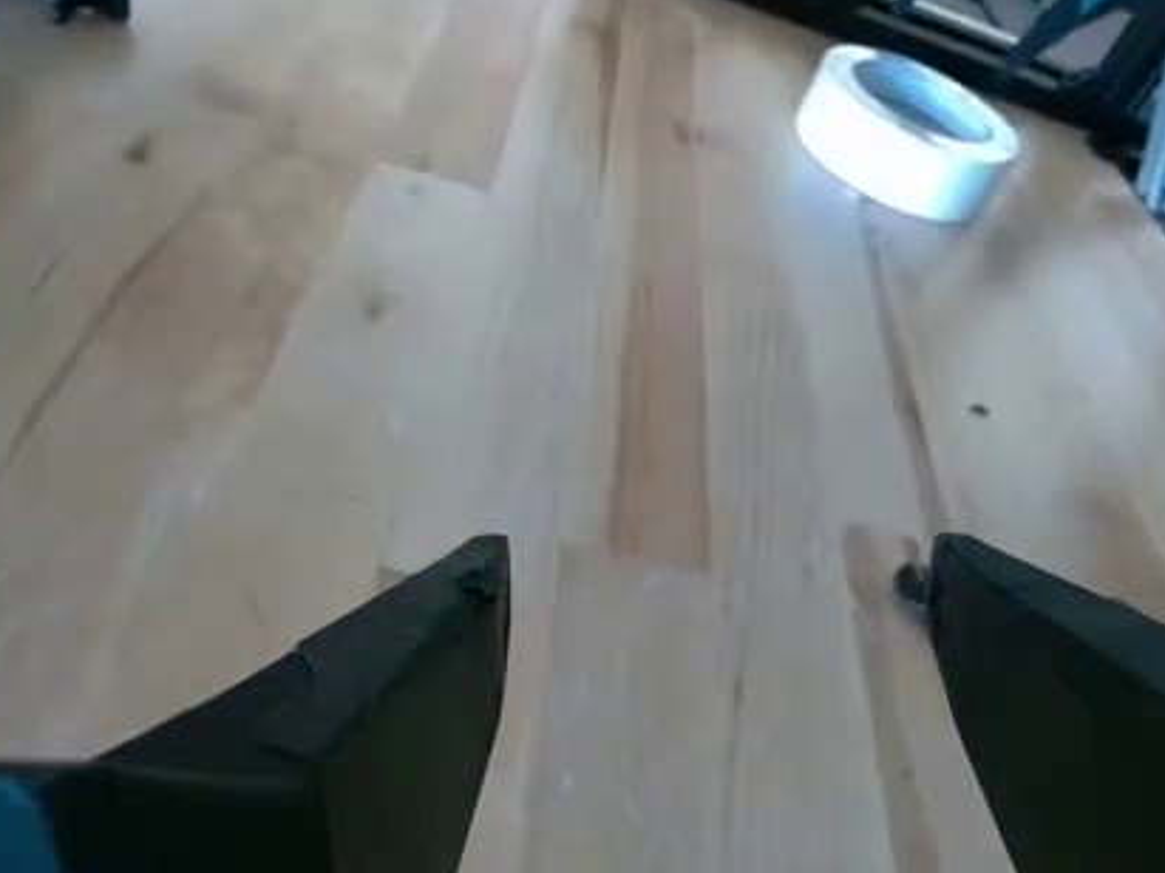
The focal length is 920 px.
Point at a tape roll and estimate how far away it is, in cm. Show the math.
Location: (899, 128)
Edge pixels: (811, 88), (998, 182)
Size in pixels = √((998 - 811)² + (182 - 88)²) = 209 px
True size ≈ 10.7 cm
Depth = focal length · true size / size in pixels = 920 · 10.7 / 209 = 47.1 cm
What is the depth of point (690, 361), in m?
0.324
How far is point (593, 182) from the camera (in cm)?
38.8
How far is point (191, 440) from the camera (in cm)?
23.2
